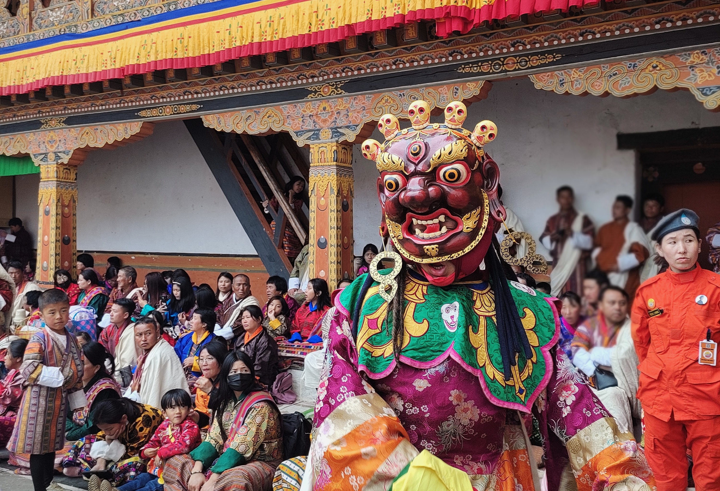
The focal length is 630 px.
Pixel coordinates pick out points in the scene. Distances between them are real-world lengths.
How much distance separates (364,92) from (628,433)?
5008mm

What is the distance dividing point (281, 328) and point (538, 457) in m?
3.16

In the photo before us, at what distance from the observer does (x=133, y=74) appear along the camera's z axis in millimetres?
7176

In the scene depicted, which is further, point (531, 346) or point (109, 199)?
point (109, 199)

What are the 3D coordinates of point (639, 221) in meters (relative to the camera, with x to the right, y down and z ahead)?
(0.29, -0.03, 0.67)

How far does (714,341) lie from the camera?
9.96 feet

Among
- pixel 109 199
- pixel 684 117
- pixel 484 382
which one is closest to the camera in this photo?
pixel 484 382

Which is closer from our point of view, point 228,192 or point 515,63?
point 515,63

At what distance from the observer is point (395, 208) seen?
203 cm

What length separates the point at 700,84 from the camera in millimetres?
4777

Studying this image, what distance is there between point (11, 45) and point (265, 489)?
7649 mm

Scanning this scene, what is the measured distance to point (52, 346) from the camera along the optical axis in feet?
14.2

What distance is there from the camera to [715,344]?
3.02 meters

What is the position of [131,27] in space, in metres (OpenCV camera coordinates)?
(-2.65, -2.53, 7.36)

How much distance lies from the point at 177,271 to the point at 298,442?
4319mm

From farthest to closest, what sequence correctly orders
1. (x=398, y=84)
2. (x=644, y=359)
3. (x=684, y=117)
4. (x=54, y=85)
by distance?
(x=54, y=85), (x=398, y=84), (x=644, y=359), (x=684, y=117)

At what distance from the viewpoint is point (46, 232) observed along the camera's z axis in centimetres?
900

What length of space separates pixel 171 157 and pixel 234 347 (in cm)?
595

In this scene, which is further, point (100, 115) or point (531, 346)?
point (100, 115)

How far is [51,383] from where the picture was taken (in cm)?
425

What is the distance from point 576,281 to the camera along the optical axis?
66 cm

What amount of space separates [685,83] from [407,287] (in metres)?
3.81

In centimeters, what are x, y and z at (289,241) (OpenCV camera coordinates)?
(-100, -6, 908)
